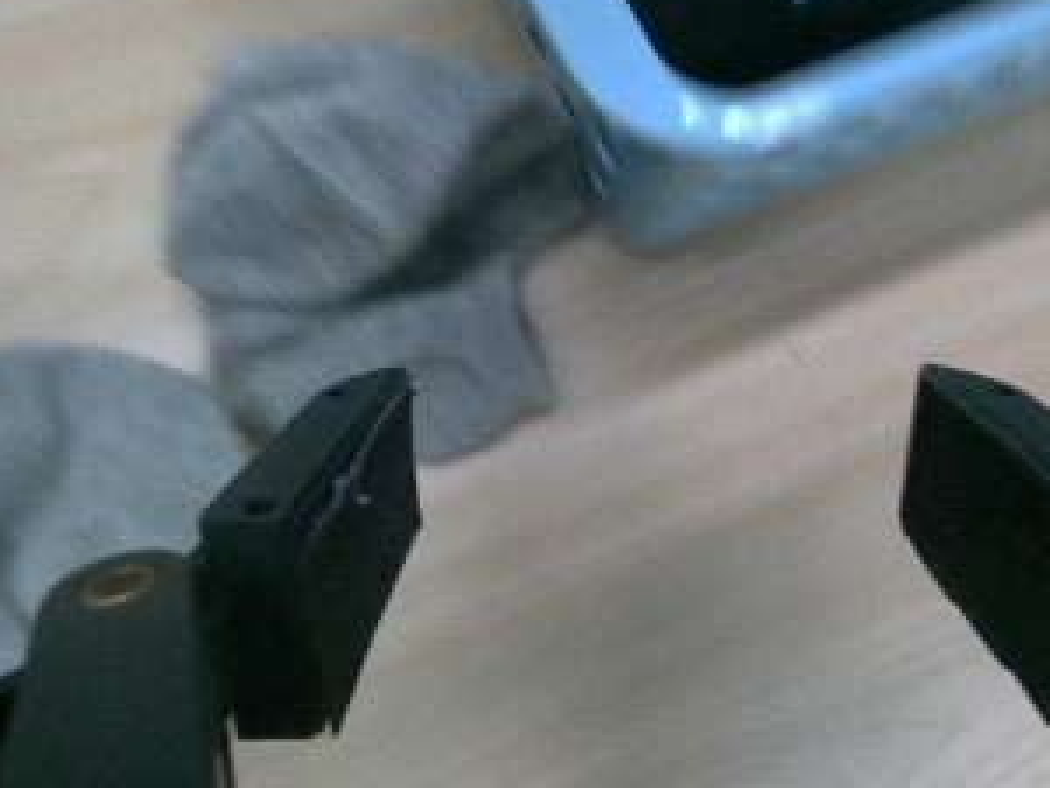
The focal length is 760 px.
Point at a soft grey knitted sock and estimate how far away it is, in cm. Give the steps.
Location: (372, 190)
Edges: (168, 216), (515, 267)
Size in pixels = √((515 - 168)² + (267 - 216)²) = 351 px
Real size ≈ 6.7 cm
Distance = focal length · real size / size in pixels = 760 · 6.7 / 351 = 14.5 cm
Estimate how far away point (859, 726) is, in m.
0.17
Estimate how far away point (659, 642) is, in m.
0.17
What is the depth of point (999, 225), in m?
0.18
